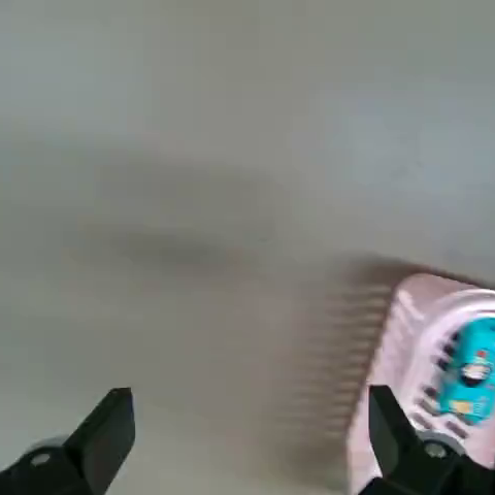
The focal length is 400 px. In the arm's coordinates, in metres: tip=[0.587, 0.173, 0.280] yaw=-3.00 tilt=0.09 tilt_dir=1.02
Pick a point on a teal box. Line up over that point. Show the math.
Teal box: at (477, 370)
Going straight down, the gripper lands at: (284, 252)
Offset right in the picture ≈ 0.197 m
Offset up in the picture ≈ -0.116 m
Picture right, in the arm's axes = (cos(yaw), sin(yaw)) = (cos(-3.00), sin(-3.00)) = (-0.990, -0.141)
Picture up, in the arm's axes = (-sin(yaw), cos(yaw)) = (0.141, -0.990)
Move = offset right * picture right + offset up * picture up = 0.197 * (-0.990, -0.141) + (-0.116) * (0.141, -0.990) = (-0.211, 0.087) m
Goal = tip + move = (0.587, 0.173) + (-0.211, 0.087) = (0.376, 0.260) m
Length of the move = sqrt((-0.211)^2 + 0.087^2) = 0.228 m
Lined up before moving (within 0.02 m)? 0.228 >= 0.02, so no
